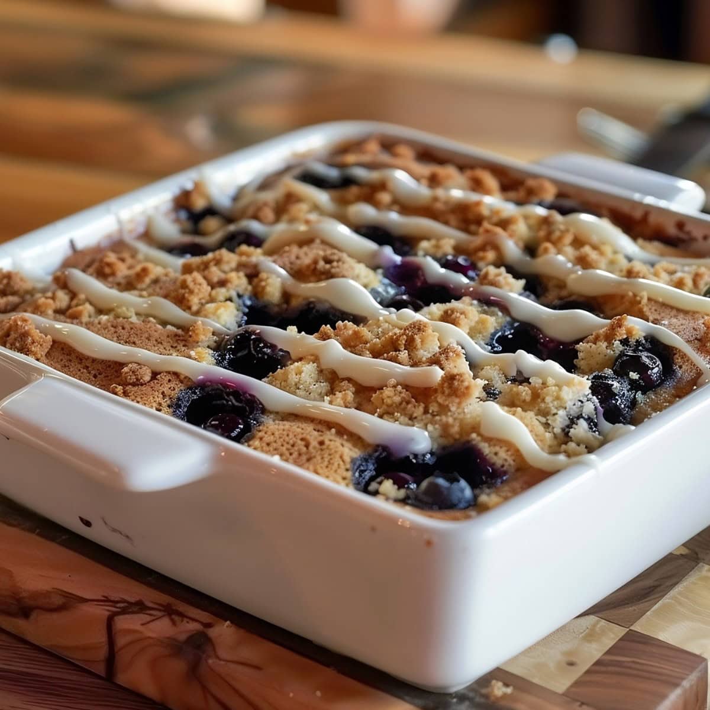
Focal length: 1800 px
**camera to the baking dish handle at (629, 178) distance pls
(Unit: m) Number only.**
0.833

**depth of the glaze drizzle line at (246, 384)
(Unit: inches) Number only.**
25.1

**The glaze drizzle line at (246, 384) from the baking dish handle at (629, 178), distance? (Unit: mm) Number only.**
272

